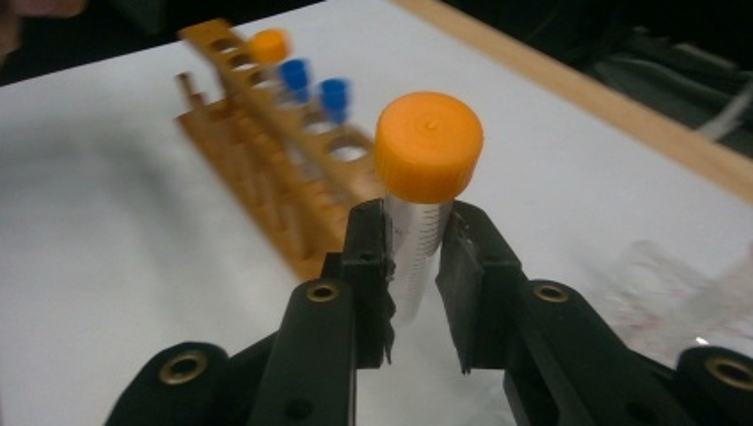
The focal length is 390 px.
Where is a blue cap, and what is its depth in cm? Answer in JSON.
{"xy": [332, 86], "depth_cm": 19.6}
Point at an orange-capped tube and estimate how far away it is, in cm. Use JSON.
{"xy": [430, 132], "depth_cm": 6.0}
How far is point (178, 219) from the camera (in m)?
0.291
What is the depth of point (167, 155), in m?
0.336
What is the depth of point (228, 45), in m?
0.297
